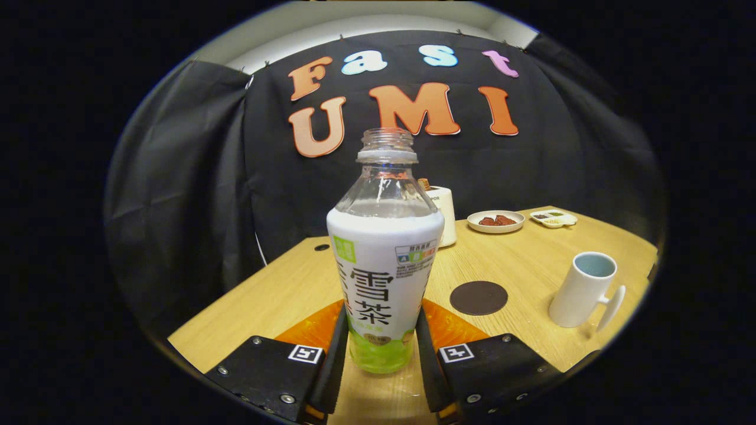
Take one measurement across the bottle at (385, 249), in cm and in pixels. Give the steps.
Actual size ~ 5.1 cm
Edge pixels: (335, 260), (440, 239)
Size in the image = sqrt((440 - 335)**2 + (260 - 239)**2) = 107 px
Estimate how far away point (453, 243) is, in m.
0.446
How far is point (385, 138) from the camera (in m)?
0.084
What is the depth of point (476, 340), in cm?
7.7
